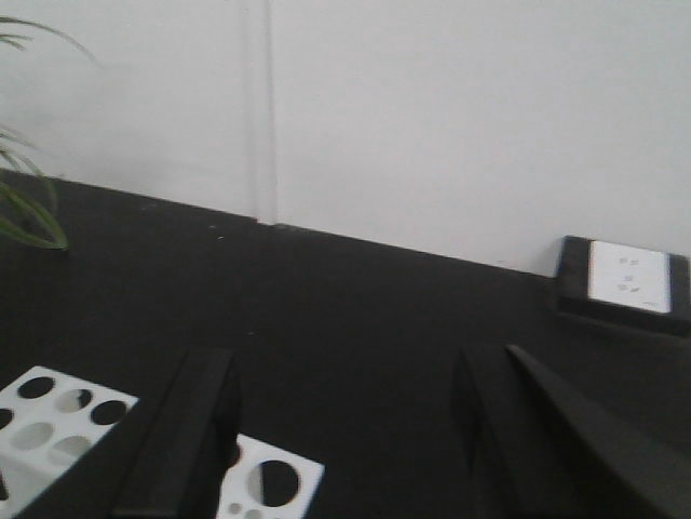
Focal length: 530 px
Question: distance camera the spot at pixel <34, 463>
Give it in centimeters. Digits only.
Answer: 31.4

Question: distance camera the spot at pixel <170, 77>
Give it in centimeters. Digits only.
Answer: 80.2

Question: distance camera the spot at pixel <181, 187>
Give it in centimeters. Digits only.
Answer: 88.4

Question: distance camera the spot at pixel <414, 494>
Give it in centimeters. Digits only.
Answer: 42.3

